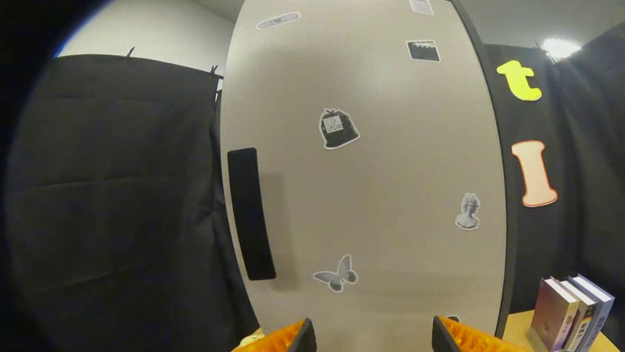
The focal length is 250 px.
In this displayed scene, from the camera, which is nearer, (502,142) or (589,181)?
(502,142)

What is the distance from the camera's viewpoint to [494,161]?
0.26 m

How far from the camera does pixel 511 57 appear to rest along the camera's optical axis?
0.84m

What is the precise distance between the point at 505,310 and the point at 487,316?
3.6 cm

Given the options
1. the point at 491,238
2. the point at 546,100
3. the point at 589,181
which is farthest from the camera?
the point at 546,100

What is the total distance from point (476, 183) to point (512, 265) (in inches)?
6.04

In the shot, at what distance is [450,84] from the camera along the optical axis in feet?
0.88

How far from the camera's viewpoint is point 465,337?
0.276ft

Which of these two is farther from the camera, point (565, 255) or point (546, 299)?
point (565, 255)

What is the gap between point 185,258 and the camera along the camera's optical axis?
912mm

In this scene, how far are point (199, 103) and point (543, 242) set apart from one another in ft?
5.88

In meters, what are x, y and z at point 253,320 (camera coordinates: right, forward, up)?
(-0.305, 0.928, -0.698)

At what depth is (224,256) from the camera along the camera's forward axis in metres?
1.00

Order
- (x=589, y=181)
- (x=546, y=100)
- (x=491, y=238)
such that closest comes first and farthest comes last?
(x=491, y=238) < (x=589, y=181) < (x=546, y=100)

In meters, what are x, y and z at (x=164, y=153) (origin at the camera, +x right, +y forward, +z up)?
(-0.685, 1.016, 0.147)

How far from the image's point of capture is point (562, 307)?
23.5 centimetres

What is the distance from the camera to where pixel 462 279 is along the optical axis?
0.25 meters

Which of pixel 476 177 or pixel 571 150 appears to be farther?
pixel 571 150

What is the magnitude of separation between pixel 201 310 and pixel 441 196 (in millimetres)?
1045

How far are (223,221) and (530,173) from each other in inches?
51.80

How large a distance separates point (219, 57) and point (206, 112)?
55.9 centimetres

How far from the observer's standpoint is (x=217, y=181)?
44.91 inches

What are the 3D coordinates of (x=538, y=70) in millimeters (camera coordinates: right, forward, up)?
(1005, 755, 675)
